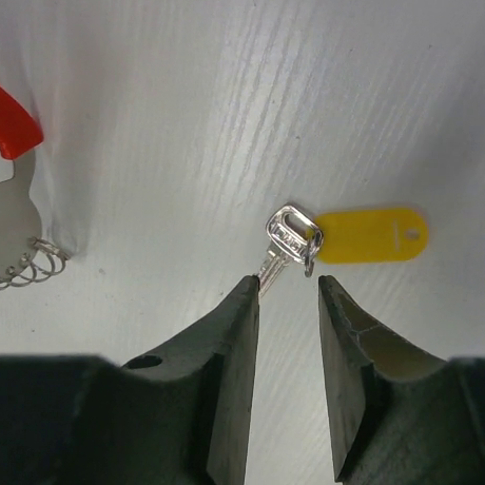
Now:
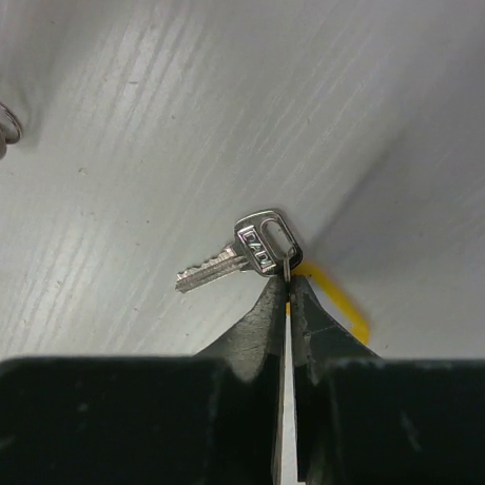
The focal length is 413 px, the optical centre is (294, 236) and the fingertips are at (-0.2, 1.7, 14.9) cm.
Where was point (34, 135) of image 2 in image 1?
[80, 254]
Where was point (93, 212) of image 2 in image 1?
[112, 295]
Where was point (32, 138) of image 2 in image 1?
[79, 255]
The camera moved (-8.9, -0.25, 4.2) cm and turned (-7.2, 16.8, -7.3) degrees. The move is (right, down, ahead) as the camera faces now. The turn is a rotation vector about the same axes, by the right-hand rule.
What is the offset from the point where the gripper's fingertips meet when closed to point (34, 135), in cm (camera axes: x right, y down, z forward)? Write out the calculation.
Match in image 1: (80, 254)
Lens distortion: small
With the camera's turn undone = (80, 254) rotated by (7.2, -16.8, 7.3) degrees = (-107, 157)
Disparity in x = -107 - 34 = -141 px
Pixels from centre = -107 - 294 = -401 px
Depth = (focal length * move right - pixels from centre * move ahead) / disparity = (413 * (-8.9) - (-401) * 4.2) / (-141) = (-3675.7 - (-1684.2)) / (-141) = -1991.5 / (-141) = 14.1 cm
Right of the camera ~ -9.0 cm
Down from the camera ~ -3.5 cm
From the fingertips = (right, down, depth) - fingertips = (-9.0, -3.5, 14.1) - (-0.2, 1.7, 14.9) = (-8.8, -5.2, -0.8) cm
Would closing now pinch that exact spot? no
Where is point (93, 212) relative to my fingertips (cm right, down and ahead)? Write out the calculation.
Match in image 1: (112, 295)
Lens distortion: small
With the camera's turn undone = (112, 295) rotated by (7.2, -16.8, 7.3) degrees = (-62, 212)
Disparity in x = -62 - 93 = -155 px
Pixels from centre = -62 - 294 = -356 px
Depth = (focal length * move right - pixels from centre * move ahead) / disparity = (413 * (-8.9) - (-356) * 4.2) / (-155) = (-3675.7 - (-1495.2)) / (-155) = -2180.5 / (-155) = 14.1 cm
Right of the camera = (x - centre x) * depth / focal length = (93 - 294) * 14.1 / 413 = -6.9 cm
Down from the camera = (y - centre y) * depth / focal length = (212 - 236) * 14.1 / 413 = -0.8 cm
From the fingertips = (right, down, depth) - fingertips = (-6.9, -0.8, 14.1) - (-0.2, 1.7, 14.9) = (-6.7, -2.5, -0.8) cm
Would closing now pinch that exact spot? no
